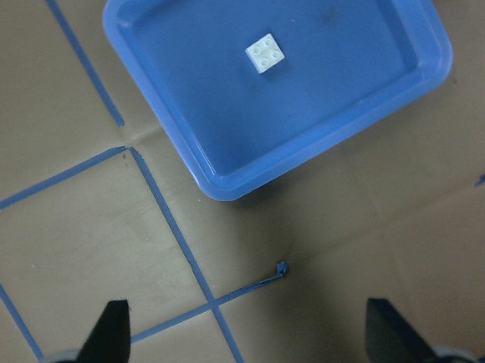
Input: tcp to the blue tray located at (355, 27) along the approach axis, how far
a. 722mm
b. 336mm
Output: b
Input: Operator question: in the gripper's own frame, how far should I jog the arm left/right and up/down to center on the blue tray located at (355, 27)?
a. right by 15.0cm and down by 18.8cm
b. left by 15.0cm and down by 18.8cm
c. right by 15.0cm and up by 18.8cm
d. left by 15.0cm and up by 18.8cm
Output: c
